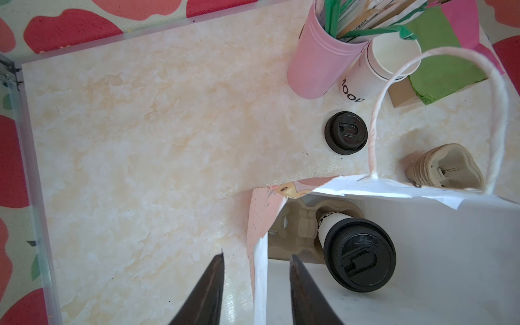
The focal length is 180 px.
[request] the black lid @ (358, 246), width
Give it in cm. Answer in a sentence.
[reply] I'd put it at 8.7 centimeters.
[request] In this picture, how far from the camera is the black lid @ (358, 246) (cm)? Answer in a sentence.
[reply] It's about 23.1 centimeters away.
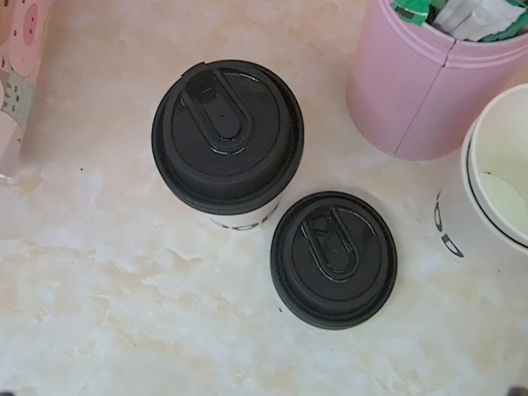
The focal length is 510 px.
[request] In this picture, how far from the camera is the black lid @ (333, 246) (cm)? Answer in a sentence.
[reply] It's about 35.0 centimeters away.
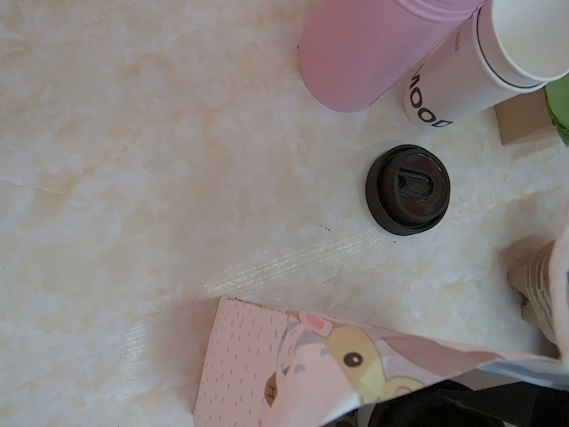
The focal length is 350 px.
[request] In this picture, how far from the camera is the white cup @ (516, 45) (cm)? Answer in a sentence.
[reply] It's about 27.5 centimeters away.
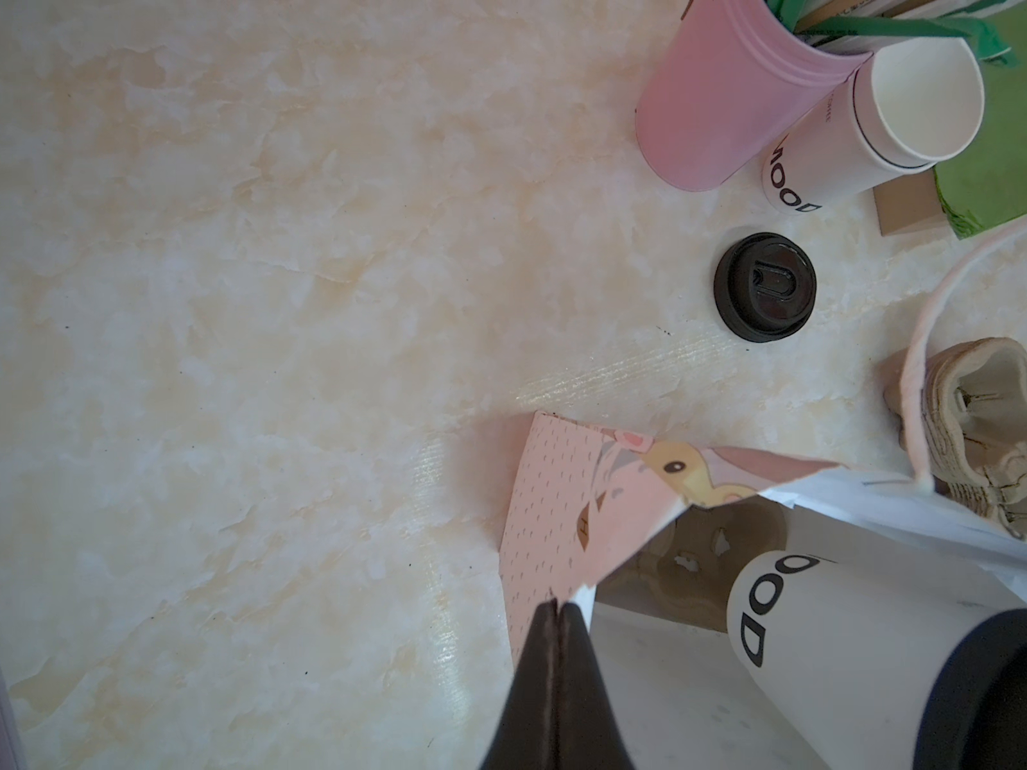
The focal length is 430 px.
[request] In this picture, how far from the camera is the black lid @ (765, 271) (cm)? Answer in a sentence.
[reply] It's about 36.9 centimeters away.
